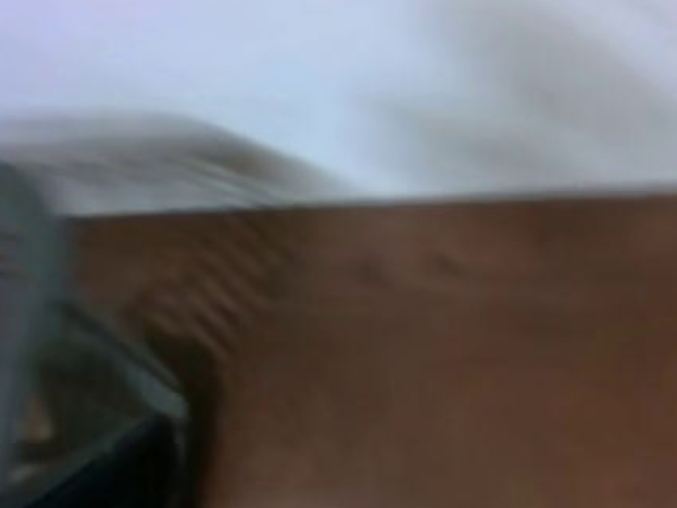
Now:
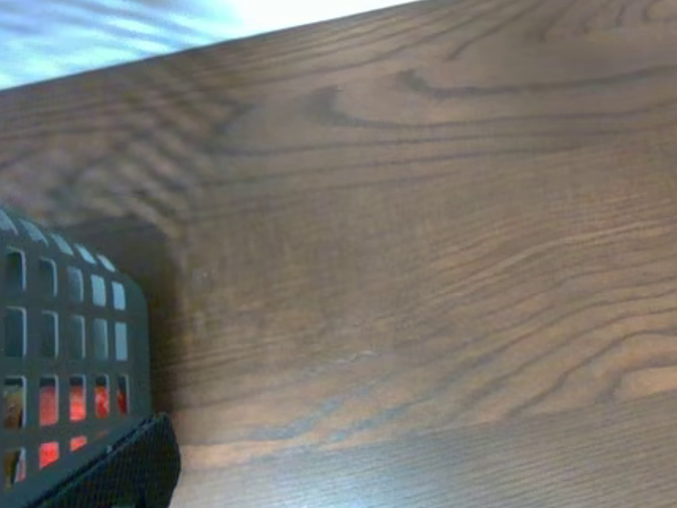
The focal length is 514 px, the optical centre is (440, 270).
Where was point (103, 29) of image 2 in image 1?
[205, 187]
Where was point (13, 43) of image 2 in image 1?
[130, 188]
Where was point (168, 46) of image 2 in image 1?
[251, 204]
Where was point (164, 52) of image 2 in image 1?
[246, 208]
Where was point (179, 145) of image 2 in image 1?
[242, 283]
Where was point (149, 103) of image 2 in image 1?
[223, 245]
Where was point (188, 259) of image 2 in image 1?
[234, 381]
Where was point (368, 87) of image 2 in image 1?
[405, 259]
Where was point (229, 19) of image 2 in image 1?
[304, 193]
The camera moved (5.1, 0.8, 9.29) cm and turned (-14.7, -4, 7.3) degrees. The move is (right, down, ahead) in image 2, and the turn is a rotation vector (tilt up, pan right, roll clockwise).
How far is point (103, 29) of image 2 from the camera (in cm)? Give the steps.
Match in image 1: (205, 187)
Lens distortion: small
Corrected for the turn = (205, 187) rotated by (14.7, 4, -7.3) degrees = (215, 79)
Shift in x = 215 − 103 = 112 px
Pixels from centre = 215 − 440 = -225 px
Depth = (focal length × move right − pixels from centre × move ahead) ÷ shift = (514 × 5.1 − (-225) × 9.29) ÷ 112 = (2621.4 − (-2090.25)) ÷ 112 = 4711.65 ÷ 112 = 42.1 cm
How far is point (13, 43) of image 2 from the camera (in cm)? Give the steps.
Match in image 1: (130, 188)
Lens distortion: small
Corrected for the turn = (130, 188) rotated by (14.7, 4, -7.3) degrees = (142, 91)
Shift in x = 142 − 13 = 129 px
Pixels from centre = 142 − 440 = -298 px
Depth = (focal length × move right − pixels from centre × move ahead) ÷ shift = (514 × 5.1 − (-298) × 9.29) ÷ 129 = (2621.4 − (-2768.42)) ÷ 129 = 5389.82 ÷ 129 = 41.8 cm
